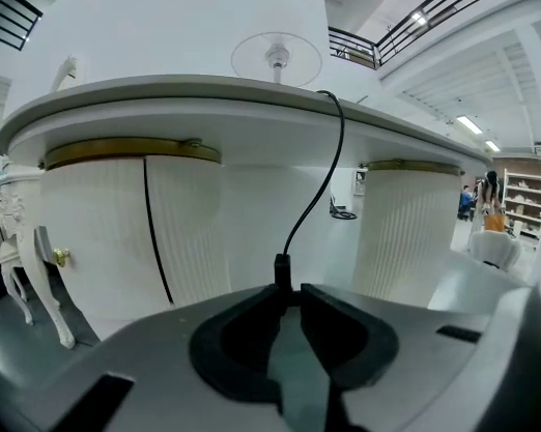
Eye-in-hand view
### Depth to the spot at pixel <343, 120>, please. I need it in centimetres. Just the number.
12.2

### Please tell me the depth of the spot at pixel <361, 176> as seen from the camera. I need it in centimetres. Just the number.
319.7

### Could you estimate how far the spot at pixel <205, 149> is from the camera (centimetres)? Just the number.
25.6

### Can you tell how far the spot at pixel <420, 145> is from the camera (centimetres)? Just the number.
16.3

